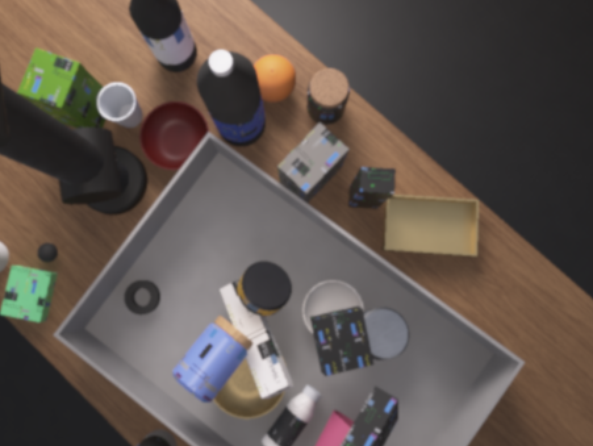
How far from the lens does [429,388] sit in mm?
1035

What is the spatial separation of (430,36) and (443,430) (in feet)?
4.062

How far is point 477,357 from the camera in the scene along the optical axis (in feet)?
3.413

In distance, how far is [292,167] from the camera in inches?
36.07

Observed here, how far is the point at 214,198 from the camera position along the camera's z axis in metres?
1.064

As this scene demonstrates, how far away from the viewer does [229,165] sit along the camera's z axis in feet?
3.509

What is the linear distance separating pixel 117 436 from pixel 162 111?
3.551 ft

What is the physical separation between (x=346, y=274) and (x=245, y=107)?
360 millimetres

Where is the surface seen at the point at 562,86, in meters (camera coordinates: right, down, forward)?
(0.792, -0.409, 1.823)

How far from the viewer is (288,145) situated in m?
1.076

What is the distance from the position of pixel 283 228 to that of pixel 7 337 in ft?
3.690

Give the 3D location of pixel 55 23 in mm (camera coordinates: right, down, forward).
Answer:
(-450, -373, 1097)

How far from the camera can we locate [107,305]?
104.6 cm

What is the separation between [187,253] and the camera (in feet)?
3.460

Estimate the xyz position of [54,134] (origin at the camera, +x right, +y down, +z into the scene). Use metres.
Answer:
(-0.291, -0.106, 0.709)

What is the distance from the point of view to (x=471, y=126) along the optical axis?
5.938 feet
